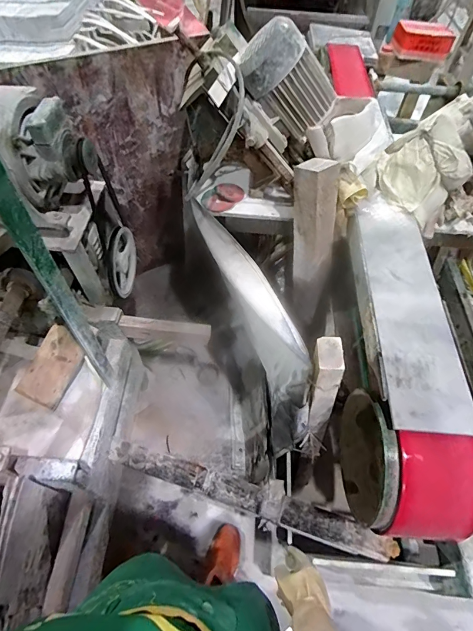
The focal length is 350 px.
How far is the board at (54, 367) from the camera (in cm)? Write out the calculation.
Opposite edges: (68, 330), (26, 398)
Physical span ≈ 21.9 cm
Apparent span = √((68 - 26)² + (398 - 330)²) = 80 px
Distance from the camera = focal length × physical span / apparent span = 350 × 21.9 / 80 = 95.8 cm
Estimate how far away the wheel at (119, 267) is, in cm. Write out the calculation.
Opposite edges: (121, 226), (121, 299)
Physical span ≈ 21.8 cm
Apparent span = 299 - 226 = 73 px
Distance from the camera = focal length × physical span / apparent span = 350 × 21.8 / 73 = 104.5 cm
